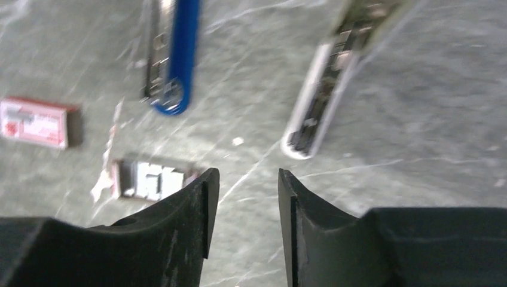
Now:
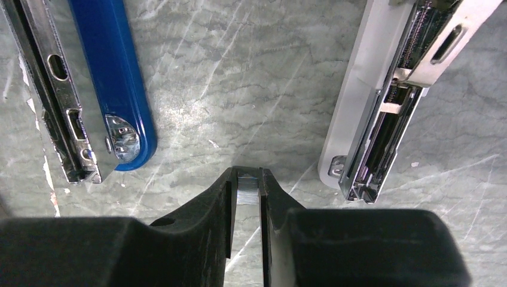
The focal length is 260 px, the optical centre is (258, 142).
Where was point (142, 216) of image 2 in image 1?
[163, 155]
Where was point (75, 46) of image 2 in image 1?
[172, 34]
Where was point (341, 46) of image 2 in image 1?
[305, 67]
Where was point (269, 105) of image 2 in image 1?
[261, 93]
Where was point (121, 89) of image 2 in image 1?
[182, 64]
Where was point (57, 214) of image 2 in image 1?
[109, 142]
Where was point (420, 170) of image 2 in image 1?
[350, 160]
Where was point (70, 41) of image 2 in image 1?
[172, 30]
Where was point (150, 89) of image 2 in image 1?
[197, 70]
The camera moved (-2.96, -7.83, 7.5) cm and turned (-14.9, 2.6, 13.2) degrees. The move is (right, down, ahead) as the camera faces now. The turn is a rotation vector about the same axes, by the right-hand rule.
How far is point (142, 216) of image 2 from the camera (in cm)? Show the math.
Match in image 1: (163, 155)
Lens distortion: small
With the camera's turn undone = (163, 155) rotated by (14.9, -2.6, -13.2) degrees = (146, 110)
Disparity in y = 110 - 216 = -106 px
Pixels from centre = 110 - 142 = -32 px
Depth = (focal length * move down - pixels from centre * move ahead) / disparity = (260 * (-7.83) - (-32) * 7.5) / (-106) = (-2035.8 - (-240)) / (-106) = -1795.8 / (-106) = 16.9 cm
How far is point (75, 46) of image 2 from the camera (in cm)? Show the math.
Match in image 1: (172, 34)
Lens distortion: small
With the camera's turn undone = (172, 34) rotated by (14.9, -2.6, -13.2) degrees = (109, -30)
Disparity in y = -30 - 46 = -76 px
Pixels from centre = -30 - 142 = -172 px
Depth = (focal length * move down - pixels from centre * move ahead) / disparity = (260 * (-7.83) - (-172) * 7.5) / (-76) = (-2035.8 - (-1290)) / (-76) = -745.8 / (-76) = 9.8 cm
